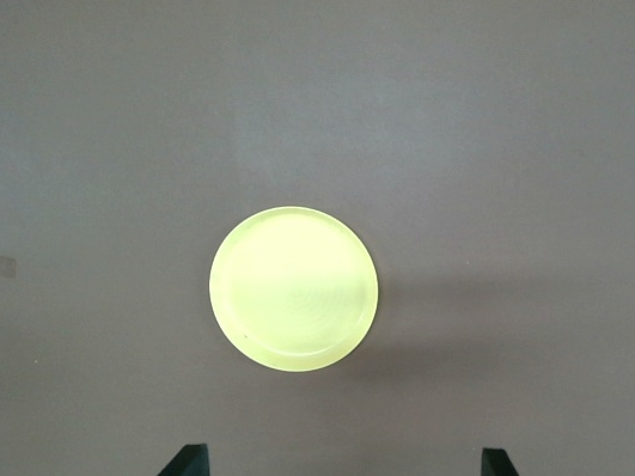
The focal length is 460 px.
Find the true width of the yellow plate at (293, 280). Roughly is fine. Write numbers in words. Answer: one hundred eighty-six millimetres
